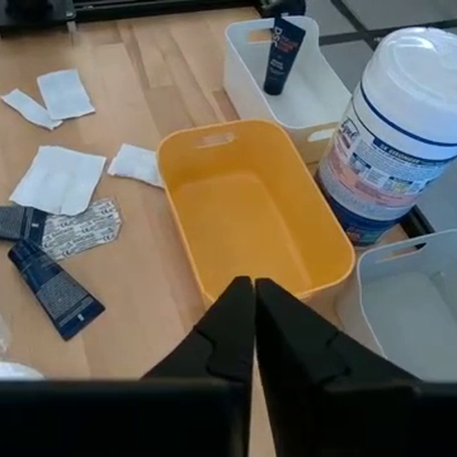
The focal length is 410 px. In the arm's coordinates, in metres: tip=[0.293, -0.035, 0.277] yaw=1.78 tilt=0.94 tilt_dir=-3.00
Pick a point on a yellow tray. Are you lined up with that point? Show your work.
Yellow tray: pixel (258, 224)
Spot straight below the gripper: (197, 430)
Offset right in the image ≈ 0.063 m
Offset up in the image ≈ 0.214 m
Image right, in the arm's axes = (cos(yaw), sin(yaw)) = (cos(1.78), sin(1.78)) = (-0.208, 0.978)
Image up, in the arm's axes = (-sin(yaw), cos(yaw)) = (-0.978, -0.208)
Move = offset right * image right + offset up * image up = 0.063 * (-0.208, 0.978) + 0.214 * (-0.978, -0.208) = (-0.222, 0.017) m
Target = tip + move = (0.293, -0.035) + (-0.222, 0.017) = (0.071, -0.018) m
Distance to move = sqrt((-0.222)^2 + 0.017^2) = 0.223 m
Lined up (within 0.02 m)? 0.223 >= 0.02, so no
